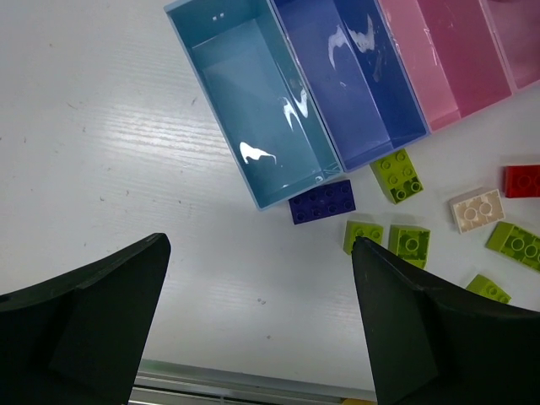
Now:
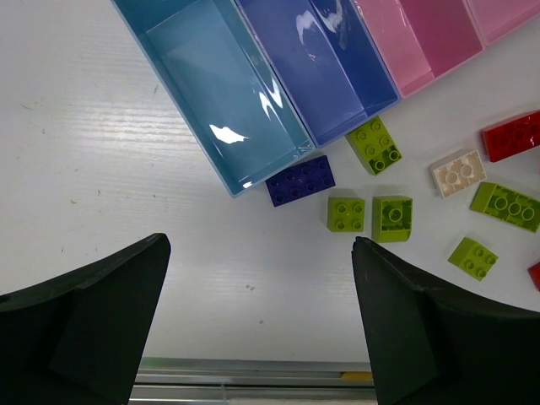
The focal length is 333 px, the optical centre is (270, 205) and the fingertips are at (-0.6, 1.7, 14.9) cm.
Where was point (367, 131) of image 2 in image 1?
[392, 160]
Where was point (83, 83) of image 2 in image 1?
[127, 89]
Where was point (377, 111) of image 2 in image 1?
[404, 144]
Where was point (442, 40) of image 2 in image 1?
[472, 83]
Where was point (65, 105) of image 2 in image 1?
[107, 108]
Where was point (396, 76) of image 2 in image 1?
[426, 111]
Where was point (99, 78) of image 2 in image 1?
[142, 85]
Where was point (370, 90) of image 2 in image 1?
[399, 122]
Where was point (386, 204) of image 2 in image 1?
[403, 233]
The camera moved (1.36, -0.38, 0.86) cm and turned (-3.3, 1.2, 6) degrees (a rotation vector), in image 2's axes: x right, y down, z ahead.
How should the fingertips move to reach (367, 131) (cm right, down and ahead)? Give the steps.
Match in image 1: (392, 160)
Lens distortion: small
Without the rotation = (392, 160) rotated by (3.3, -1.2, -6) degrees = (379, 128)
Parallax in x = 379 - 367 = 12 px
Pixels from centre = 379 - 270 = 109 px
Depth = (focal length * move right - pixels from centre * move ahead) / parallax = (333 * 1.36 - 109 * 0.86) / 12 = (452.88 - 93.74) / 12 = 359.14 / 12 = 29.9 cm
Right of the camera = (x - centre x) * depth / focal length = (367 - 270) * 29.9 / 333 = 8.7 cm
Down from the camera = (y - centre y) * depth / focal length = (131 - 205) * 29.9 / 333 = -6.6 cm
From the fingertips = (right, down, depth) - fingertips = (8.7, -6.6, 29.9) - (-0.6, 1.7, 14.9) = (9.3, -8.3, 15.0) cm
Between the fingers? no
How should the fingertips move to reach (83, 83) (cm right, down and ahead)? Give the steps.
Match in image 1: (127, 89)
Lens distortion: small
Without the rotation = (127, 89) rotated by (3.3, -1.2, -6) degrees = (103, 82)
Parallax in x = 103 - 83 = 20 px
Pixels from centre = 103 - 270 = -167 px
Depth = (focal length * move right - pixels from centre * move ahead) / parallax = (333 * 1.36 - (-167) * 0.86) / 20 = (452.88 - (-143.62)) / 20 = 596.5 / 20 = 29.8 cm
Right of the camera ≈ -16.9 cm
Down from the camera ≈ -11.1 cm
From the fingertips = (right, down, depth) - fingertips = (-16.9, -11.1, 29.8) - (-0.6, 1.7, 14.9) = (-16.3, -12.8, 14.9) cm
Between the fingers? no
